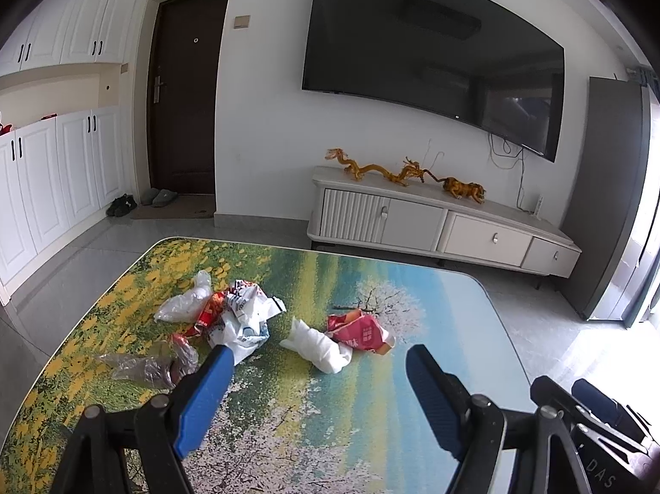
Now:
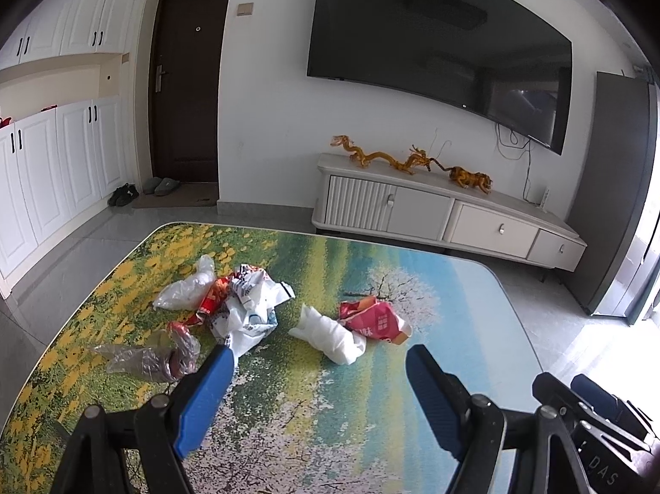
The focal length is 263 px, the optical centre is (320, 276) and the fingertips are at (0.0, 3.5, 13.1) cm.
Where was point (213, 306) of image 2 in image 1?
[210, 319]
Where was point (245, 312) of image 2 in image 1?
[239, 325]
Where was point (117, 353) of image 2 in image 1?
[121, 361]
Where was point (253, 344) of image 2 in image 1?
[247, 354]
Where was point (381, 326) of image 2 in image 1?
[366, 337]
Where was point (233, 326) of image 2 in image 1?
[228, 338]
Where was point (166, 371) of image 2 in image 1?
[167, 379]
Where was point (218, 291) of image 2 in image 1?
[215, 305]
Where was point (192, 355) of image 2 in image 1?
[191, 364]
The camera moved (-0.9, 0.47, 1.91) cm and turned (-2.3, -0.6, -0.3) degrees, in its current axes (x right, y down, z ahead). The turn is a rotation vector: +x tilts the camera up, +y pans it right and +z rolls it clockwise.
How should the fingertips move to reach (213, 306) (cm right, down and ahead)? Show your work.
In image 1: (210, 319)
Lens distortion: small
With the camera's turn undone = (210, 319) rotated by (2.3, 0.6, 0.3) degrees = (214, 308)
Disparity in y = 308 − 306 = 2 px, too small to triangulate
Depth by eye ≈ 21.9 cm
Right of the camera ≈ -9.5 cm
Down from the camera ≈ 2.7 cm
From the fingertips = (right, down, depth) − fingertips = (-9.5, 2.7, 21.9) − (0.0, 3.5, 13.1) = (-9.5, -0.8, 8.8) cm
Is that point where the fingertips would close? no
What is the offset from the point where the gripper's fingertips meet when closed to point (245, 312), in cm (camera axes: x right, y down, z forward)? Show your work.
In image 1: (239, 325)
Lens distortion: small
With the camera's turn undone = (239, 325) rotated by (2.3, 0.6, 0.3) degrees = (242, 314)
Disparity in x = 242 − 245 = -3 px, too small to triangulate
Depth by eye ≈ 21.0 cm
Right of the camera ≈ -6.2 cm
Down from the camera ≈ 3.0 cm
From the fingertips = (right, down, depth) − fingertips = (-6.2, 3.0, 21.0) − (0.0, 3.5, 13.1) = (-6.2, -0.5, 7.9) cm
Is that point where the fingertips would close? no
